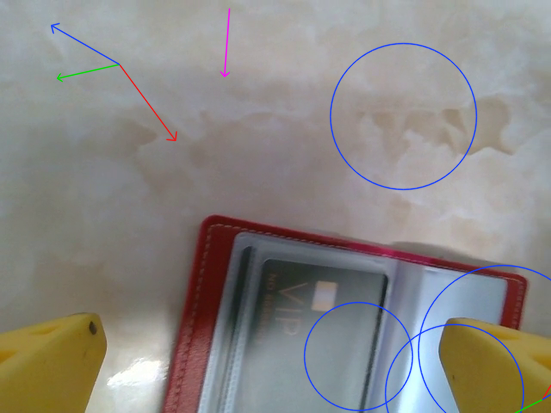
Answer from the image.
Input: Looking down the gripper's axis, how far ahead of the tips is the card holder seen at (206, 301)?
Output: Around 2.5 cm to go.
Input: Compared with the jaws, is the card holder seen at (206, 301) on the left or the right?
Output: Easy: left.
